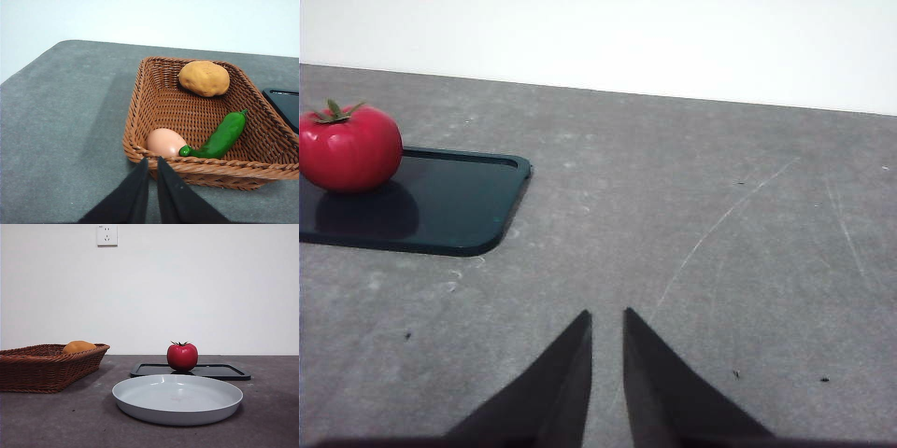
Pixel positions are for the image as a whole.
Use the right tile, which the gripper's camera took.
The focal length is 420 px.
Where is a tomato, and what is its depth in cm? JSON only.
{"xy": [349, 146], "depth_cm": 33.1}
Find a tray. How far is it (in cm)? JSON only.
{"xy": [438, 204], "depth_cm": 36.6}
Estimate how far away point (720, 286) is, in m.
0.311
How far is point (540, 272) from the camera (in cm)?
30.8
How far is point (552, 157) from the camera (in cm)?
47.0
